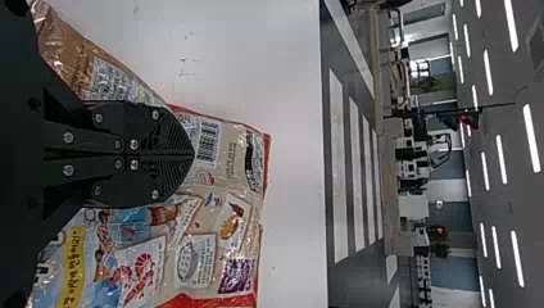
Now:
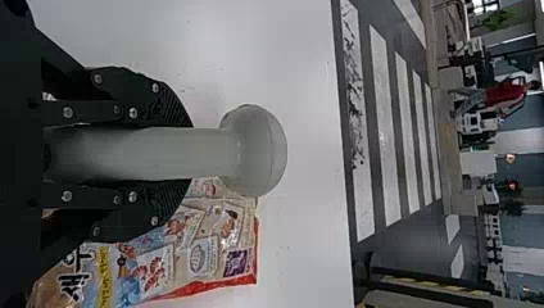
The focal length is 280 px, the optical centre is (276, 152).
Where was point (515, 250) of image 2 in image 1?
[442, 292]
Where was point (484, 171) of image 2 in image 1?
[417, 215]
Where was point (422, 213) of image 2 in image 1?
[366, 252]
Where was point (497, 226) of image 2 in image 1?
[427, 267]
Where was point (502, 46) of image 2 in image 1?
[432, 106]
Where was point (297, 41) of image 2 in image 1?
[293, 48]
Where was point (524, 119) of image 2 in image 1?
[450, 171]
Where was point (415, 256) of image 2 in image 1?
[359, 295]
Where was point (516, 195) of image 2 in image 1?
[443, 239]
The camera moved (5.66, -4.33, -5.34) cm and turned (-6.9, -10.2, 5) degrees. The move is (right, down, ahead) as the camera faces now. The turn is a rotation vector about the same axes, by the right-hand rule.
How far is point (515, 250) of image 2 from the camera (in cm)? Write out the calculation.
In image 1: (442, 292)
Lens distortion: small
With the camera's turn undone = (442, 292) rotated by (6.9, 10.2, -5) degrees = (518, 250)
Parallax in x = 518 − 515 = 3 px, too small to triangulate
Estimated depth ≈ 1092.6 cm
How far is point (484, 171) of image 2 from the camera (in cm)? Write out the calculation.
In image 1: (417, 215)
Lens distortion: small
With the camera's turn undone = (417, 215) rotated by (6.9, 10.2, -5) degrees = (487, 170)
Parallax in x = 487 − 484 = 3 px, too small to triangulate
Estimated depth ≈ 727.8 cm
